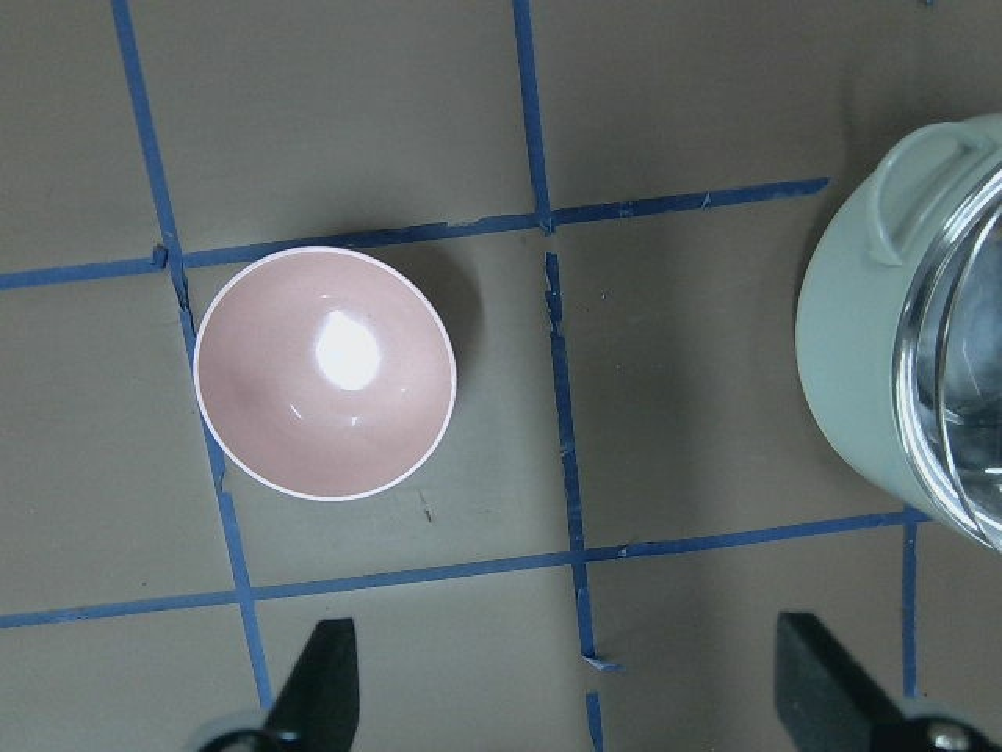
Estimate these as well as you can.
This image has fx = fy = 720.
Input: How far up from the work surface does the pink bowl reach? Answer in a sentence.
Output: In this pose, the height of the pink bowl is 0.067 m.
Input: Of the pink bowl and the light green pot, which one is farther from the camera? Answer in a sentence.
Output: From the camera's viewpoint, the farther of the light green pot and the pink bowl is the pink bowl.
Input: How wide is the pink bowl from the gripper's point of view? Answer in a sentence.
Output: The real width of the pink bowl is roughly 0.147 m.
